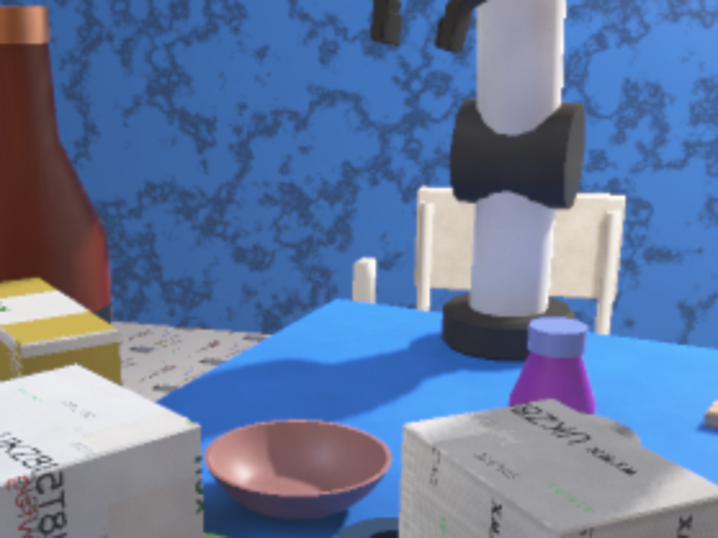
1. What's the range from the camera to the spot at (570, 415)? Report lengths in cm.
39 centimetres
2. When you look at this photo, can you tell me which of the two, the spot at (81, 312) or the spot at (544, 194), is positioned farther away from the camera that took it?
The spot at (544, 194)
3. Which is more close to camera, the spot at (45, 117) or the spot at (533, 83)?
The spot at (45, 117)
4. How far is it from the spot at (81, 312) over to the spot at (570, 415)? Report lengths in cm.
20 centimetres
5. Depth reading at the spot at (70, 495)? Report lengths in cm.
29 centimetres
